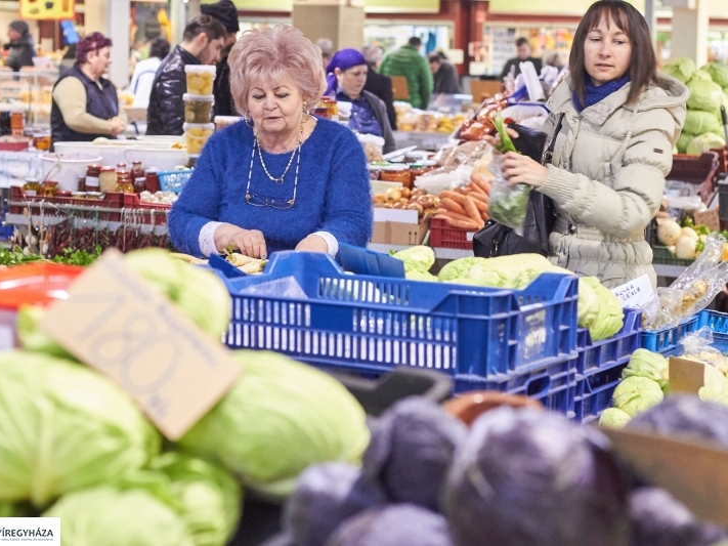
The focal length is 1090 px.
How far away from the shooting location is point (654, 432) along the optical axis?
1172mm

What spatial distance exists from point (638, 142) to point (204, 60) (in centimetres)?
449

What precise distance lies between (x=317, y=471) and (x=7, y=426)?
0.34 metres

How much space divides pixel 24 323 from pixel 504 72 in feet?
43.1

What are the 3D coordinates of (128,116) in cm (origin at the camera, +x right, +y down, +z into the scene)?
(-250, -166, 1161)

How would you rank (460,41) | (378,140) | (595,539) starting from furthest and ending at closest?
(460,41) > (378,140) > (595,539)

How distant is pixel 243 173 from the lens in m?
3.45

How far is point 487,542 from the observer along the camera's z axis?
1.06 meters

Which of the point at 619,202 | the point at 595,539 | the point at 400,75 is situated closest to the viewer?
the point at 595,539

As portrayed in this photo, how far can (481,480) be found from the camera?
1.06 meters

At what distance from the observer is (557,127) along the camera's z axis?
12.1 feet

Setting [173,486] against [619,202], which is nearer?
[173,486]

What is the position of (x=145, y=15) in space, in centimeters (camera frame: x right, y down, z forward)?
(-454, -536, 2283)

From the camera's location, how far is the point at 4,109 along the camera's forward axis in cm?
1049

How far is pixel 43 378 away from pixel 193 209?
2.28m

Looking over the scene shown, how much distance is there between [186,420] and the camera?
128 cm

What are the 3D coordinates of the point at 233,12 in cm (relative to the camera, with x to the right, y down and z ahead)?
(-89, -178, 751)

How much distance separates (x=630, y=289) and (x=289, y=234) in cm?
107

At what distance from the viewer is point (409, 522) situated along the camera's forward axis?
1134mm

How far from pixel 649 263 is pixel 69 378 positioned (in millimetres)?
2788

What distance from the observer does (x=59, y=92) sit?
805 centimetres

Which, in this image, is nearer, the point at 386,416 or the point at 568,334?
the point at 386,416

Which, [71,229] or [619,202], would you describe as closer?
[619,202]
